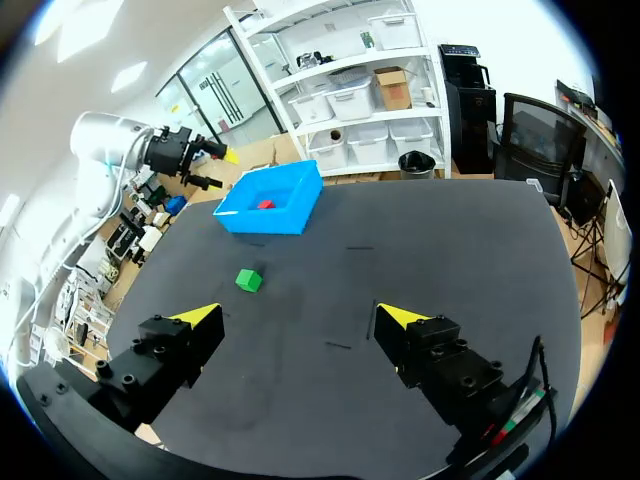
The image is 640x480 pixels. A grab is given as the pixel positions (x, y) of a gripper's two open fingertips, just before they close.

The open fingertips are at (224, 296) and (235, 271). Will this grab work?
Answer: No

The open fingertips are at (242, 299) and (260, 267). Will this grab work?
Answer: Yes

